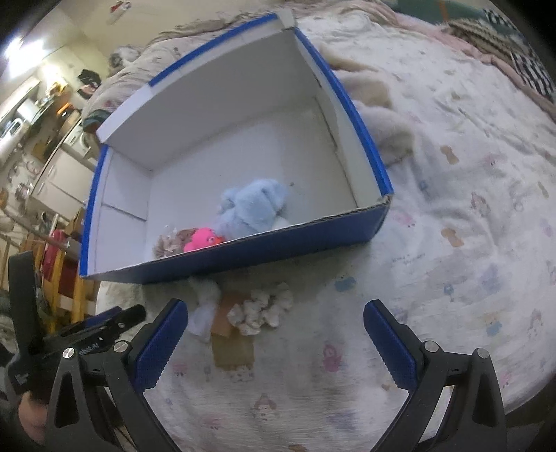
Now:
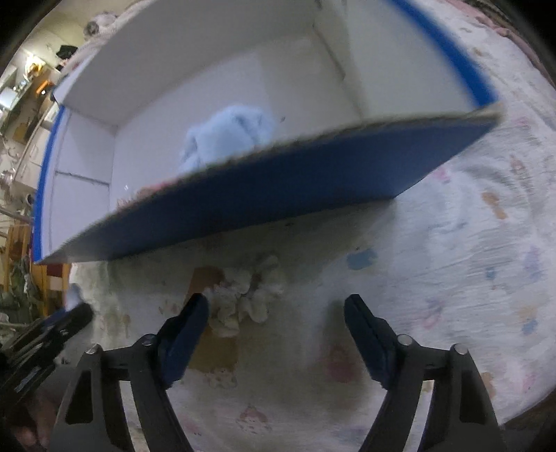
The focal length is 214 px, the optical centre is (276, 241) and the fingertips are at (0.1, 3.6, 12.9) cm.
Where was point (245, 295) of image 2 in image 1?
[264, 308]
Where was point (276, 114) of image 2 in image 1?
[287, 179]
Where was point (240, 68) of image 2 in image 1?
[260, 135]
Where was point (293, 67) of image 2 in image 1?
[300, 138]
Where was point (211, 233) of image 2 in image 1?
[238, 267]
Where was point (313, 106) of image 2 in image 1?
[314, 174]
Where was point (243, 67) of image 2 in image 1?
[262, 134]
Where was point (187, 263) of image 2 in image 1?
[219, 288]
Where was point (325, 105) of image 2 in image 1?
[322, 173]
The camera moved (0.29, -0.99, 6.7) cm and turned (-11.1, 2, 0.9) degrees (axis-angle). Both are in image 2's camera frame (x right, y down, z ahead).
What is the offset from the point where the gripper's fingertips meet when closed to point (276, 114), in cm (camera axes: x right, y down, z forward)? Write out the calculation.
Same point in image 1: (287, 179)
Lens distortion: too large to triangulate
Estimated depth ≈ 15.7 cm
Right of the camera ≈ 0.0 cm
Down from the camera ≈ -10.6 cm
Offset = (right, down, depth) − fingertips = (0.0, -10.6, 15.7) − (0.1, 3.6, 12.9) = (-0.1, -14.2, 2.8) cm
Would the fingertips close on that exact spot? no
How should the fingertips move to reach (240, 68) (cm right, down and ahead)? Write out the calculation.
Same point in image 1: (260, 135)
Lens distortion: too large to triangulate
Estimated depth ≈ 17.0 cm
Right of the camera ≈ -3.8 cm
Down from the camera ≈ -18.3 cm
Offset = (right, down, depth) − fingertips = (-3.8, -18.3, 17.0) − (0.1, 3.6, 12.9) = (-3.9, -21.9, 4.1) cm
Would the fingertips close on that exact spot? no
